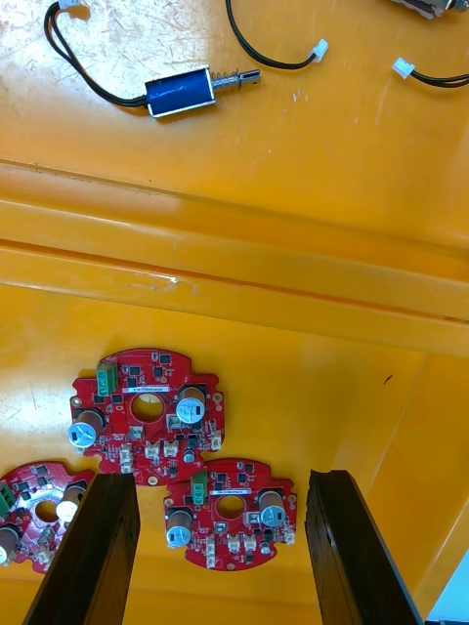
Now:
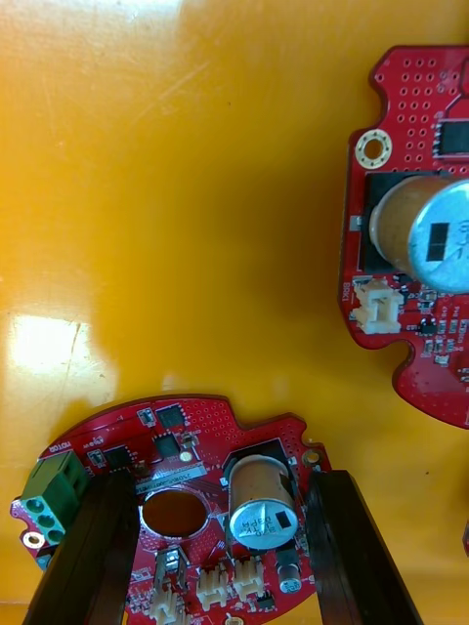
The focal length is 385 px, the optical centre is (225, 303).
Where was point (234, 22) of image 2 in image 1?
[37, 369]
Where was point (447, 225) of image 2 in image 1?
[75, 432]
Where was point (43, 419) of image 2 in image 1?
out of view
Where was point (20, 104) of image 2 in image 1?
out of view
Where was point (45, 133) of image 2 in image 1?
out of view
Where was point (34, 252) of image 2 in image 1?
out of view
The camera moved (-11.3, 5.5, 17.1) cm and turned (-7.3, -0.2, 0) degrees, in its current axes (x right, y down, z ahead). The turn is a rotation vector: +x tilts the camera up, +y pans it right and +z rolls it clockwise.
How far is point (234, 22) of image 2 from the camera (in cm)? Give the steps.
Match in image 1: (37, 369)
Lens distortion: small
Corrected for the turn = (37, 369) rotated by (7.3, 0.2, 0) degrees = (41, 319)
Parallax in y = 319 - 22 = 297 px
Pixels from centre = 319 - 303 = 16 px
Depth = (focal length * move down - pixels from centre * move ahead) / parallax = (385 * 5.5 - 16 * 17.1) / 297 = (2117.5 - 273.6) / 297 = 1843.9 / 297 = 6.2 cm
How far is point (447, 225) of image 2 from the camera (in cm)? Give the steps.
Match in image 1: (75, 432)
Lens distortion: small
Corrected for the turn = (75, 432) rotated by (7.3, 0.2, 0) degrees = (82, 379)
Parallax in x = 82 - 447 = -365 px
Pixels from centre = 82 - 225 = -143 px
Depth = (focal length * move right - pixels from centre * move ahead) / parallax = (385 * (-11.3) - (-143) * 17.1) / (-365) = (-4350.5 - (-2445.3)) / (-365) = -1905.2 / (-365) = 5.2 cm
